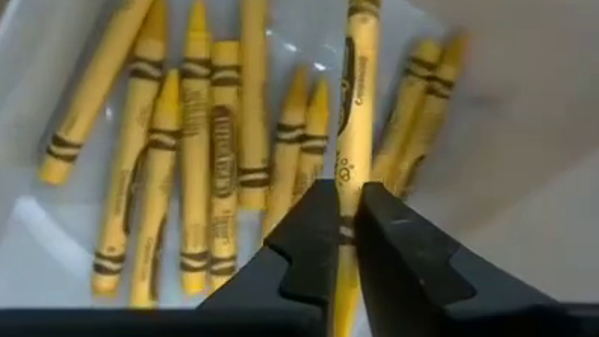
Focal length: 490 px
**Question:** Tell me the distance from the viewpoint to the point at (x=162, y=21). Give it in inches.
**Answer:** Roughly 5.6 inches from the viewpoint.

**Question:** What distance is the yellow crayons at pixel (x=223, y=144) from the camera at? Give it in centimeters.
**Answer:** Looks like 15.4 centimeters.

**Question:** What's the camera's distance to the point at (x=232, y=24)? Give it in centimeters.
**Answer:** 14.9 centimeters.

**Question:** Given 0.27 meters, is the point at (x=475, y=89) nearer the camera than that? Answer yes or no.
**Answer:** Yes.

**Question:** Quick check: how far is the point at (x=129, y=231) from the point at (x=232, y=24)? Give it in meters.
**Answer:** Approximately 0.072 meters.

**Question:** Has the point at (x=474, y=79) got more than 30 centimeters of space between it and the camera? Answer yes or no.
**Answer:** No.

